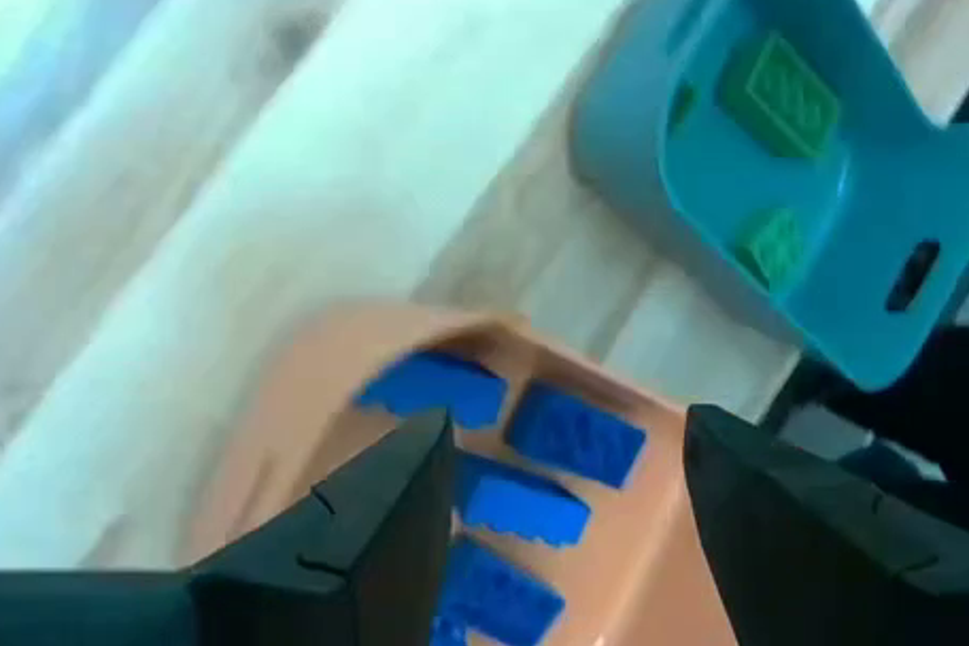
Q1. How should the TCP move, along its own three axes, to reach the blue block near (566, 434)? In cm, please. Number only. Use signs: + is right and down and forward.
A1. +1.7, +9.6, +17.9

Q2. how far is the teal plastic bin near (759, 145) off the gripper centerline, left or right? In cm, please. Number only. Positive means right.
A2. +12.0

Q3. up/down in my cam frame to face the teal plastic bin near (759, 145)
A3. up

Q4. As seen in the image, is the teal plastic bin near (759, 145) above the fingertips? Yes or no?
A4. Yes

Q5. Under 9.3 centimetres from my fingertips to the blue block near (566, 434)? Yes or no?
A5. No

